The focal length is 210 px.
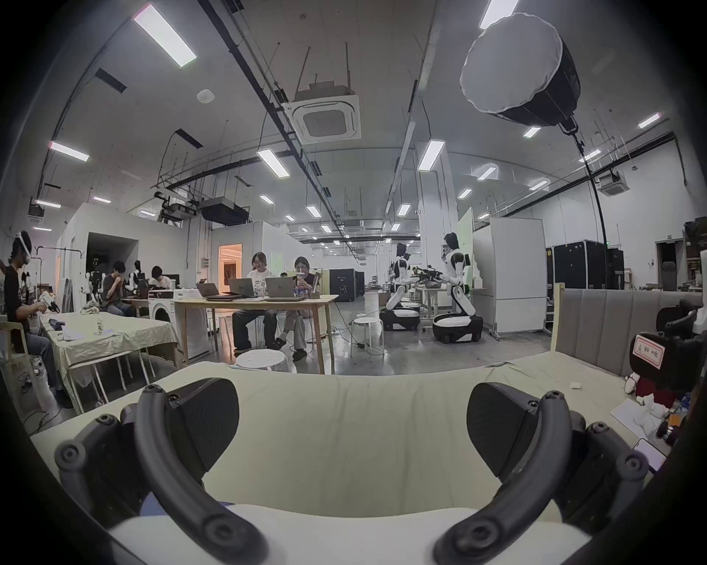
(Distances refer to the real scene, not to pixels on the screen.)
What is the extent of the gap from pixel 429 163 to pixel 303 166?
2.829m

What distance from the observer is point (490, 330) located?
2.713m

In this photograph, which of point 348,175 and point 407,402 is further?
point 348,175

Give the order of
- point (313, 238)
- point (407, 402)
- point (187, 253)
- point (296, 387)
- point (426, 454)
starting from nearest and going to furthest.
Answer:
point (426, 454) → point (407, 402) → point (296, 387) → point (187, 253) → point (313, 238)

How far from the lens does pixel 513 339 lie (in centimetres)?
235.2

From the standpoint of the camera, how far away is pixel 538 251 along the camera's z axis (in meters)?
2.343

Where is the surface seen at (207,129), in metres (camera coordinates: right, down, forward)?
(-3.834, -4.023, 3.590)

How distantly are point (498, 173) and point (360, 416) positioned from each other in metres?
8.251

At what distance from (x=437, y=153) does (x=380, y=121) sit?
1.982 meters

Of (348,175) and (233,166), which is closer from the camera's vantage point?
(233,166)

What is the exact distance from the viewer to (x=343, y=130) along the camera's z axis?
2.685 metres

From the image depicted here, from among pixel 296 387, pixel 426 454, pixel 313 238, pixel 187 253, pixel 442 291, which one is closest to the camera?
pixel 426 454

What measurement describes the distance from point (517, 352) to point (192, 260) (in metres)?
8.574

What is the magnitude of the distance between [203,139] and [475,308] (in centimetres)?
777.4

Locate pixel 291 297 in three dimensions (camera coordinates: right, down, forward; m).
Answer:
(-0.599, 0.136, 1.954)

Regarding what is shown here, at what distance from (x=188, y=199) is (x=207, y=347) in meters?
5.731

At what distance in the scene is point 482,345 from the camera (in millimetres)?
2351

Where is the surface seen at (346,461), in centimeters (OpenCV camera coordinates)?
(-1.8, 41.5, 37.2)

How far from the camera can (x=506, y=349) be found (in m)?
2.046

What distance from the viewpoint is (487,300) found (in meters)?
2.869

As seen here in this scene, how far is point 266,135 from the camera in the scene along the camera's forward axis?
4020 millimetres

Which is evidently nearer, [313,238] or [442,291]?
[442,291]

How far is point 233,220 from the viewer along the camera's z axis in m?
6.198
